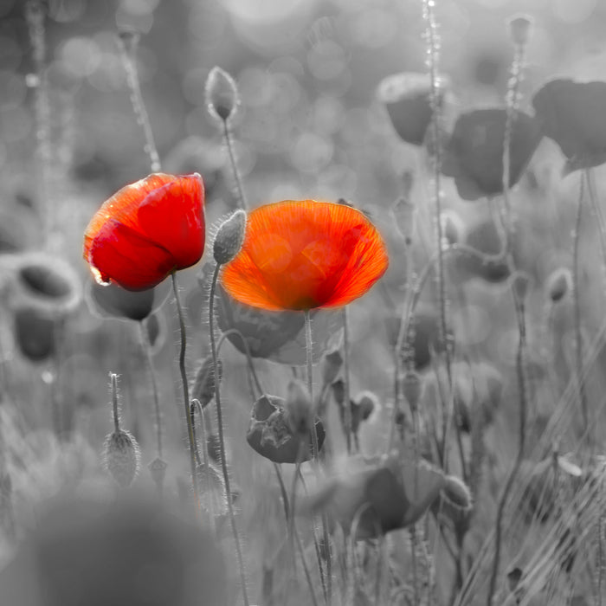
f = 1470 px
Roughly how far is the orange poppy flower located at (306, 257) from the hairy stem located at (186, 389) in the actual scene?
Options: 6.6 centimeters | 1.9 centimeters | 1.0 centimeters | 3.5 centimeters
6.6 centimeters
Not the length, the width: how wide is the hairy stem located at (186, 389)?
0.2 centimeters
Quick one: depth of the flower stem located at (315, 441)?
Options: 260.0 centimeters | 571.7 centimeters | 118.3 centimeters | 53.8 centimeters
53.8 centimeters
